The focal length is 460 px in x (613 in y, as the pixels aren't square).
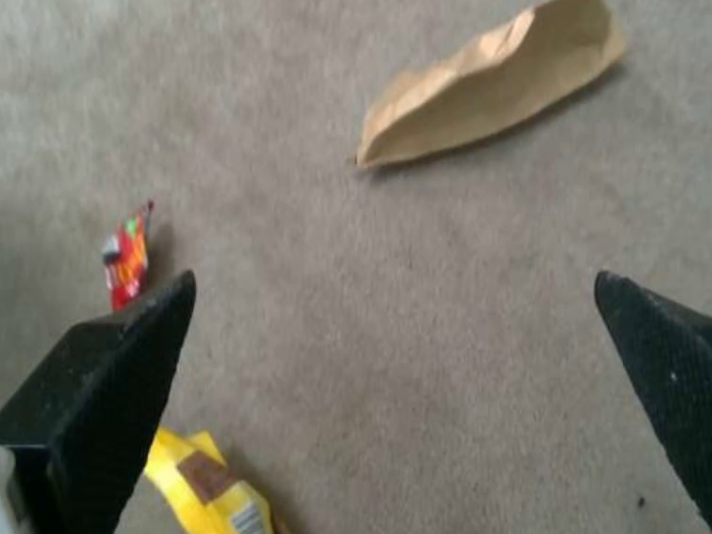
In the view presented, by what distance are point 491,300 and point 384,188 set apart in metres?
0.10

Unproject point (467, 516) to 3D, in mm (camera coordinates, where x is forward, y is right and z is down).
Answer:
(255, 63, 107)

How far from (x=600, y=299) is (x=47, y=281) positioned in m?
0.39

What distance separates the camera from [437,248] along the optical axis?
32.5 centimetres

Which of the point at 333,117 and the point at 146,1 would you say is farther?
the point at 146,1

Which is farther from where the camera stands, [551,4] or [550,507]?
[551,4]

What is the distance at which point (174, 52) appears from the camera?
0.44 m

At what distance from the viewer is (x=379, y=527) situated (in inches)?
10.20

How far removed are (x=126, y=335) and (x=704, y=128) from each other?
411 millimetres

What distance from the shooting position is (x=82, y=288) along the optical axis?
350 mm

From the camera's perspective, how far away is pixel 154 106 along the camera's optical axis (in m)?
0.42

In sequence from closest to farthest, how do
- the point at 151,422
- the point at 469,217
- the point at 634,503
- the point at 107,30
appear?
the point at 151,422 < the point at 634,503 < the point at 469,217 < the point at 107,30

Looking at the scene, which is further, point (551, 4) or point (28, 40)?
point (28, 40)

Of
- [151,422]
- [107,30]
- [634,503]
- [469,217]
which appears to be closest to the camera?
[151,422]

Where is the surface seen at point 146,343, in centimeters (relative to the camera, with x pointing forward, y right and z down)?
(9.4, -4.4, 1.2)

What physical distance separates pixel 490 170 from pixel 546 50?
83mm

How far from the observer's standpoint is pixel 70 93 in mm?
436

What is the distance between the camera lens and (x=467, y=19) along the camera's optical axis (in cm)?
42.2

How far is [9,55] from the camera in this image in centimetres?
46.7

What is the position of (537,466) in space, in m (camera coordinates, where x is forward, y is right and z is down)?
(0.261, 0.105, 0.087)

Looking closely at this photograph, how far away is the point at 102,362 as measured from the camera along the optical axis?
3.26 inches

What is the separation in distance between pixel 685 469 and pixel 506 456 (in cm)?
18.6

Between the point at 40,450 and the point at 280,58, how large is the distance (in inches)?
15.52
